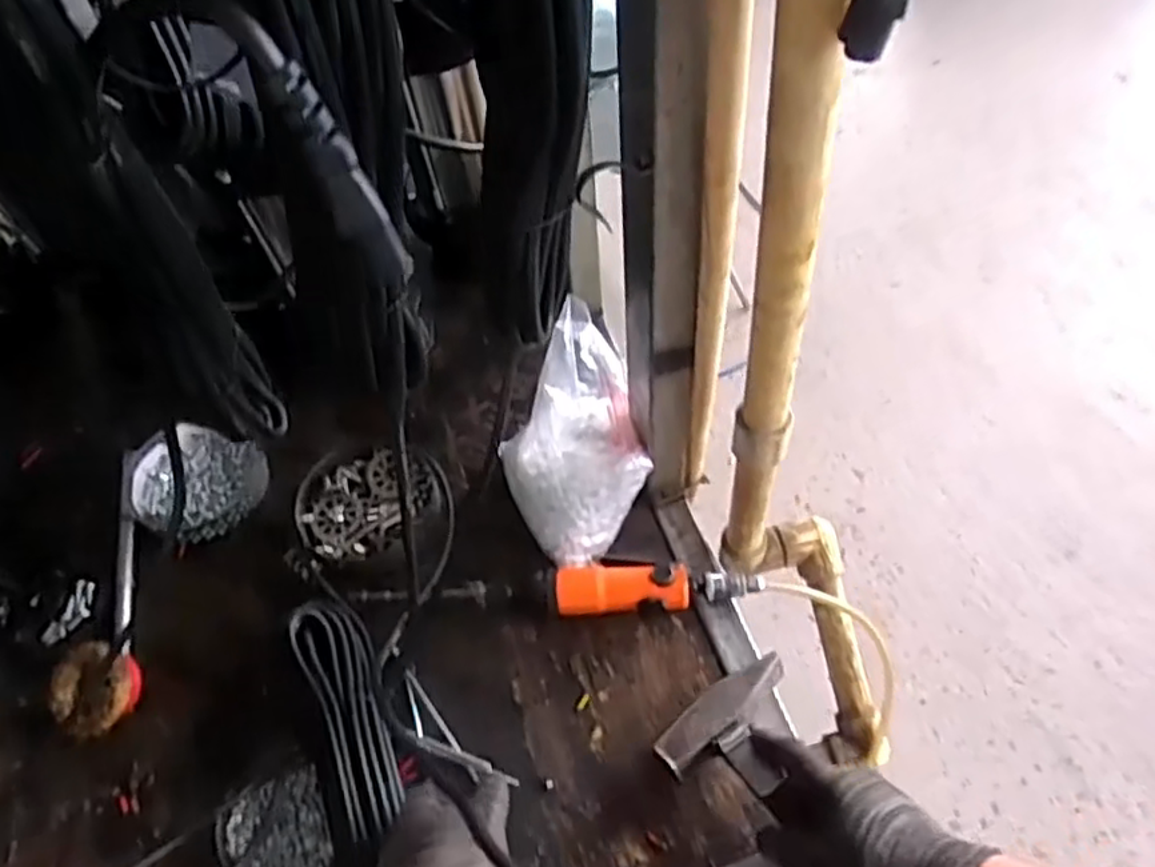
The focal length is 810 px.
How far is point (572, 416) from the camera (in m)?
0.670
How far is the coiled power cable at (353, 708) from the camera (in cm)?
64.6
